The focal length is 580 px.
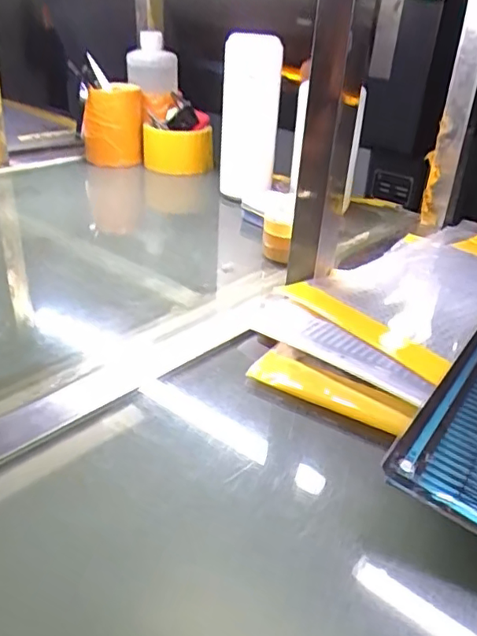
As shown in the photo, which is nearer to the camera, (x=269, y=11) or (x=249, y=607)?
(x=249, y=607)

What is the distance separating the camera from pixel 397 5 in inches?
35.27

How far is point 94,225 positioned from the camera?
79.2 centimetres

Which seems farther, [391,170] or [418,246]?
[391,170]

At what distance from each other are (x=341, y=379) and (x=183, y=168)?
43.8 centimetres

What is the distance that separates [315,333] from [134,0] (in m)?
0.602

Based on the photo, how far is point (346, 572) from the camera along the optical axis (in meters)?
0.569

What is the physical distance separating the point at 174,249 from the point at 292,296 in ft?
1.249

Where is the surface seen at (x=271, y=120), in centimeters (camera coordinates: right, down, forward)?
(3.6, -21.3, 62.8)

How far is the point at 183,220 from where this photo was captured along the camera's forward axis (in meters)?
0.767

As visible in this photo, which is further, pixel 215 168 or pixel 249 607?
pixel 215 168

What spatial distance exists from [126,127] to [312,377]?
1.608ft

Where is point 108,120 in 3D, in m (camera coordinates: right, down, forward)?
(-0.162, -0.245, 0.723)

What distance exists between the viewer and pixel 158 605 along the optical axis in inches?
22.42

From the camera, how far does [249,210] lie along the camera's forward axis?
617 millimetres

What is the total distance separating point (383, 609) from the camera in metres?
0.542

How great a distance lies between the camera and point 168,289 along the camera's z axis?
1.586 feet

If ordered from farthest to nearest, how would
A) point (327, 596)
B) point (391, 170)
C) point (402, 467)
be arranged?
point (391, 170) > point (327, 596) > point (402, 467)

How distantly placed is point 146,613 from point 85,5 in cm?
88.7

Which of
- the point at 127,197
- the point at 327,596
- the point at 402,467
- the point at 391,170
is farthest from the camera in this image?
the point at 391,170

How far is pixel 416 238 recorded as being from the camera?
2.035ft

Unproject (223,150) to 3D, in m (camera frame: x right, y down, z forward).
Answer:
(-0.017, -0.192, 0.666)

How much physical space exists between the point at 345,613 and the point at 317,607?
0.090 ft
